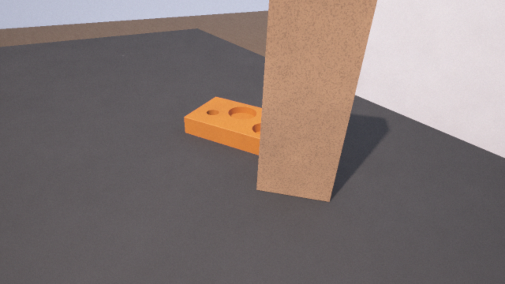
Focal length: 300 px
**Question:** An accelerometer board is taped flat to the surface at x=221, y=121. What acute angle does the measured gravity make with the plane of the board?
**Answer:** Roughly 90°

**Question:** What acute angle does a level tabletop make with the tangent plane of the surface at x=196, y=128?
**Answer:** Roughly 90°

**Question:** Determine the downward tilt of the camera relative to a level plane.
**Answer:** Roughly 32°

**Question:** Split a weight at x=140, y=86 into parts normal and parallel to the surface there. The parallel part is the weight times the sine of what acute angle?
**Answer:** Roughly 0°

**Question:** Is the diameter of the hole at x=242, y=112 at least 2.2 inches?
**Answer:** No

